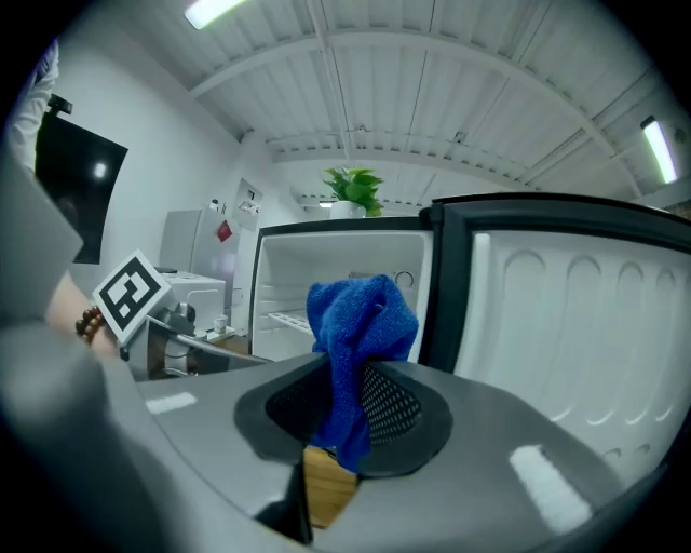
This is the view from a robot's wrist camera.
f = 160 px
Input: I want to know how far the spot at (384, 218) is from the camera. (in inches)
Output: 9.0 inches
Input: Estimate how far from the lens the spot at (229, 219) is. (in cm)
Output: 124.4 centimetres
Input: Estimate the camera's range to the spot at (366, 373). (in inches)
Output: 3.5 inches
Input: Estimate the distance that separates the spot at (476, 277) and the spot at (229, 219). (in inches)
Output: 67.2 inches
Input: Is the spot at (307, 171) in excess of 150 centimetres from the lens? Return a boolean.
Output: true
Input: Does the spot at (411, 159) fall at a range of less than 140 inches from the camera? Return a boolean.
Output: true
